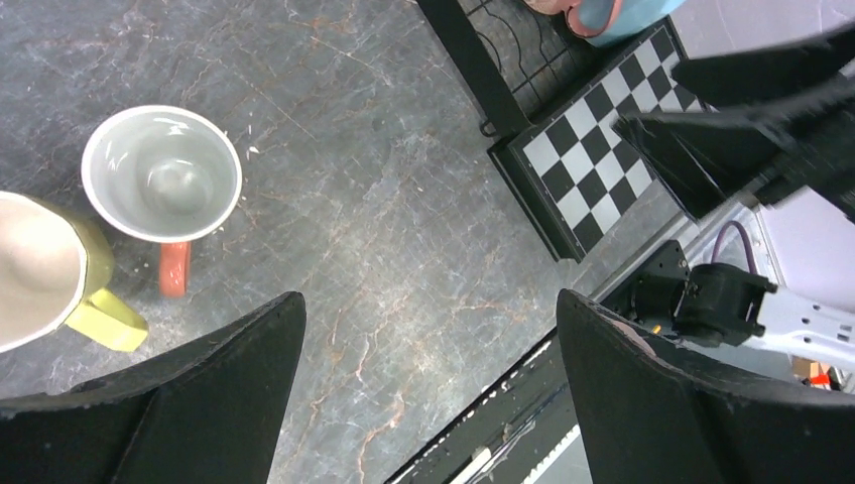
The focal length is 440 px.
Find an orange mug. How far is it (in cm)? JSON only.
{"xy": [161, 175], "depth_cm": 33.2}
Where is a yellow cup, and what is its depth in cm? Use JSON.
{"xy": [57, 261], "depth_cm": 30.9}
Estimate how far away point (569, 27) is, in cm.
48.7
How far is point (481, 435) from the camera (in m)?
0.475
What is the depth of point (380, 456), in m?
0.425
